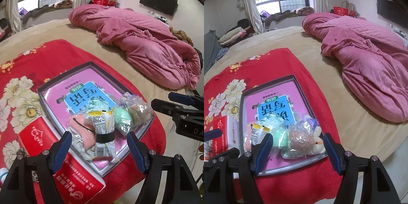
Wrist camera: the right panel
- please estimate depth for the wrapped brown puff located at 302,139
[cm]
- Looks like 16.7 cm.
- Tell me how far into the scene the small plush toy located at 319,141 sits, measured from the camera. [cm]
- The camera is 18.6 cm from the small plush toy located at 319,141.
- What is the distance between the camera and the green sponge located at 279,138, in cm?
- The depth is 19.0 cm.
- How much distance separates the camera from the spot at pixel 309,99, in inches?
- Roughly 12.4 in.
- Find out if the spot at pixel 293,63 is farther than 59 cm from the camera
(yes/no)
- No.
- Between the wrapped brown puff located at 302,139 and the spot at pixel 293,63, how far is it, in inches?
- It comes to 15.6 in.
